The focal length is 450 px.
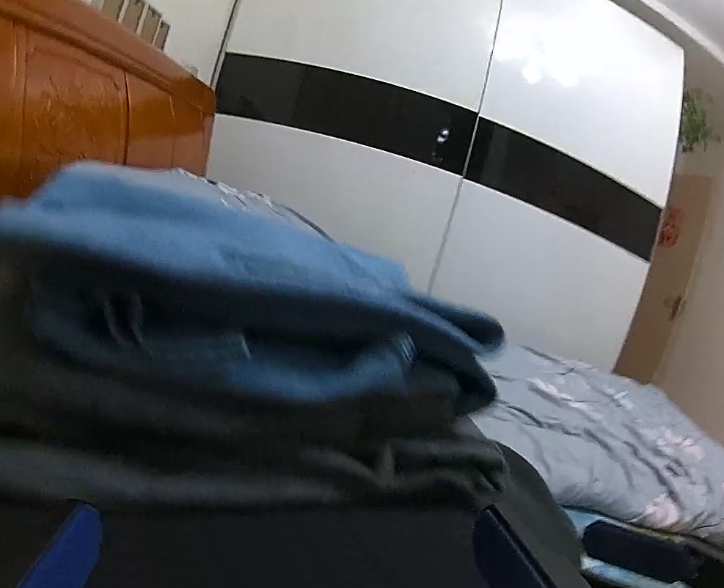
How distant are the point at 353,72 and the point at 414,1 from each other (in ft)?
1.492

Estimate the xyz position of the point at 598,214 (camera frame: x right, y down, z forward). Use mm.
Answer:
(1088, -396, 1840)

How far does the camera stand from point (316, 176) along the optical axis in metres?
1.764

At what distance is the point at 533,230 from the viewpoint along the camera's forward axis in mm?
1843

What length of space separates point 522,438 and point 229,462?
2.121 ft

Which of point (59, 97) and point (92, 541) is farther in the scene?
point (59, 97)

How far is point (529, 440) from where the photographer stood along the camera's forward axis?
2.203 feet

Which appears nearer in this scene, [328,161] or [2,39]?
[2,39]

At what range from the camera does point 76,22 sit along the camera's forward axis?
55.8 cm

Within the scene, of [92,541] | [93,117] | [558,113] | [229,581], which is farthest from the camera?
[558,113]

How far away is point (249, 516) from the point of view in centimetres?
12.5

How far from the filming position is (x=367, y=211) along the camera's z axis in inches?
70.89

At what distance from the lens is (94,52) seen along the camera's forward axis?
64.1 centimetres

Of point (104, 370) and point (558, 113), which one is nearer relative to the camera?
point (104, 370)

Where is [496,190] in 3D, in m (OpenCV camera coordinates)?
(0.573, -0.444, 1.808)

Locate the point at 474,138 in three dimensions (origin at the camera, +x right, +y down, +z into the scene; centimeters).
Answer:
(48.2, -65.0, 176.3)

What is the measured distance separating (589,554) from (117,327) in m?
0.215

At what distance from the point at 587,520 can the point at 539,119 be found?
5.465 ft

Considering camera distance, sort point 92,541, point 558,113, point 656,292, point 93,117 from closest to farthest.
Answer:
1. point 92,541
2. point 93,117
3. point 558,113
4. point 656,292

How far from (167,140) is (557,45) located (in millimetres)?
1701

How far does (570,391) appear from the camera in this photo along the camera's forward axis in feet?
3.822

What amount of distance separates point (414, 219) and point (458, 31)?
869 mm

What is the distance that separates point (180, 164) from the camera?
3.808 feet
